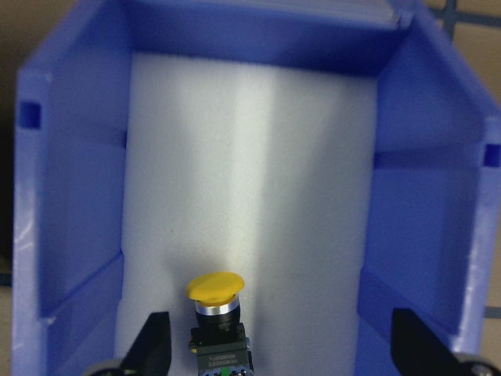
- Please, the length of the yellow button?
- 1.5 inches
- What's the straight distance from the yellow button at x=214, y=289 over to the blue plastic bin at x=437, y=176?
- 6.2 inches
